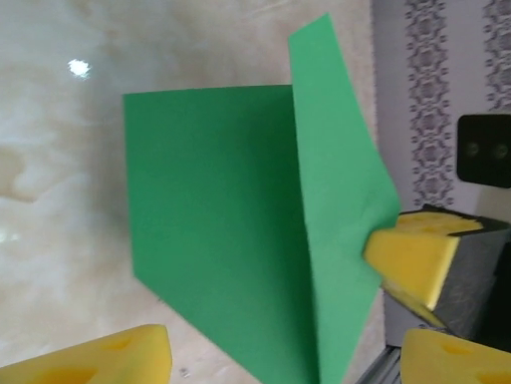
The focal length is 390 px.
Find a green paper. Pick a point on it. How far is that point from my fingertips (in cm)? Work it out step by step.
Where the fingertips would meet: pixel (286, 346), depth ≈ 9.4 cm
Green paper: pixel (262, 189), depth ≈ 18.0 cm
Ahead = object depth - fingertip depth = 18.0 - 9.4 = 8.6 cm
Right of the fingertips ≈ -1.0 cm
Down from the fingertips ≈ -4.1 cm
Total distance = sqrt(ahead^2 + right^2 + down^2) = sqrt(8.6^2 + (-1.0)^2 + (-4.1)^2) = 9.6 cm
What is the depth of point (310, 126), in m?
0.158
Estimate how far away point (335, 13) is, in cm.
53.6
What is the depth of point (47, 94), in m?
0.200
